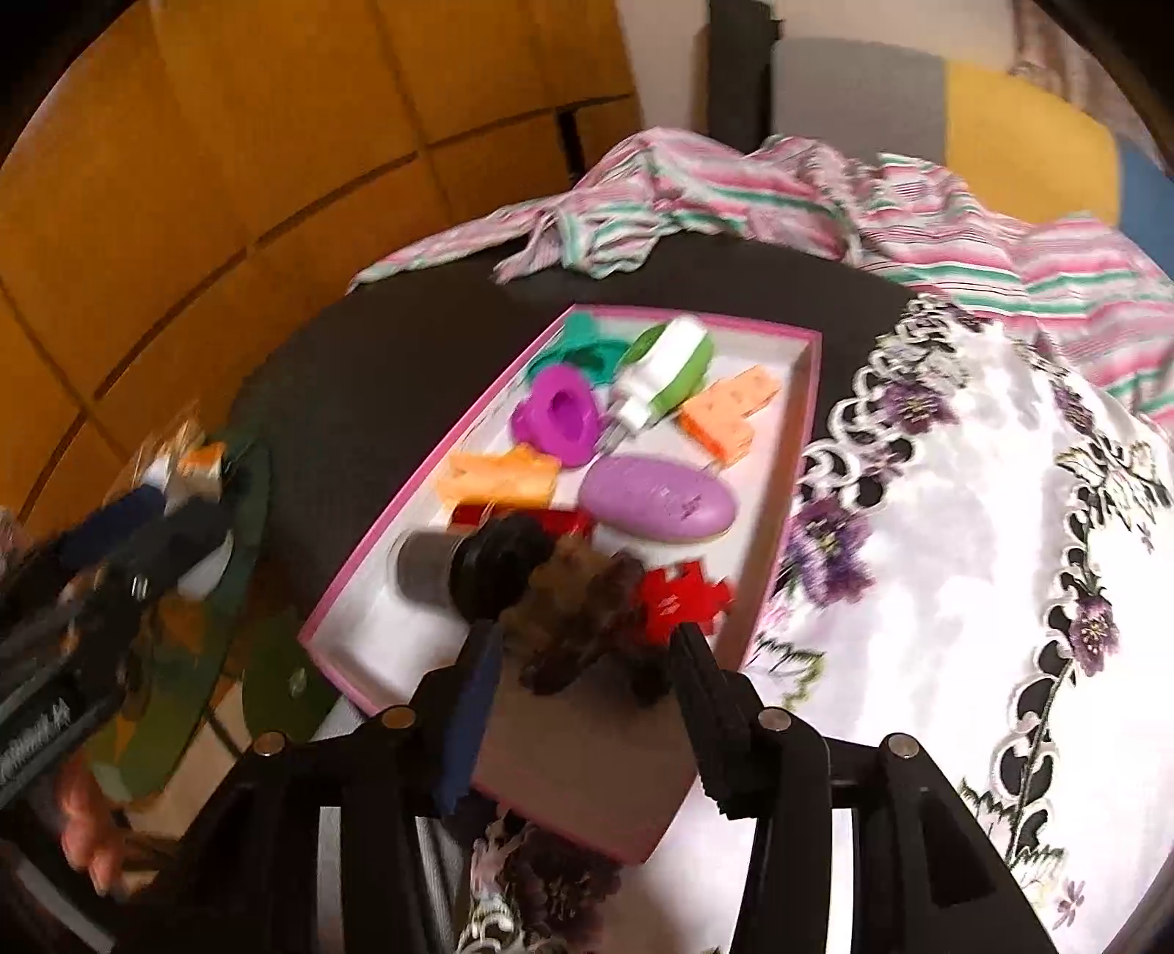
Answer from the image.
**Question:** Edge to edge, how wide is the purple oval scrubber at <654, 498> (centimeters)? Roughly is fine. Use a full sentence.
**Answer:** Width-wise, the purple oval scrubber at <654, 498> comes in at 4 centimeters.

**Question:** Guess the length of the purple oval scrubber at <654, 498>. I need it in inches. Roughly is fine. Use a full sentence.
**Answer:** In the real world, the longest dimension of the purple oval scrubber at <654, 498> is about 3 inches.

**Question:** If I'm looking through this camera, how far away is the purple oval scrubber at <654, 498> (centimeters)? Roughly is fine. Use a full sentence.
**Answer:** In camera coordinates, the purple oval scrubber at <654, 498> has a depth of 20 centimeters.

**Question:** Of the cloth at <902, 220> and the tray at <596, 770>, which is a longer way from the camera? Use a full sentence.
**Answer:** Of the cloth at <902, 220> and the tray at <596, 770>, the more distant from the viewpoint is the cloth.

